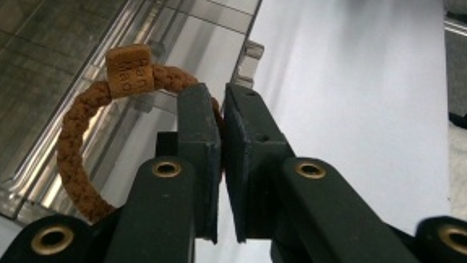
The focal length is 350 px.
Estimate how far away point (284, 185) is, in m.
0.069
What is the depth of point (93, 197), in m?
0.093
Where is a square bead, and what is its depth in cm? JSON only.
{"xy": [128, 70], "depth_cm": 10.1}
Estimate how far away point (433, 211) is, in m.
0.251
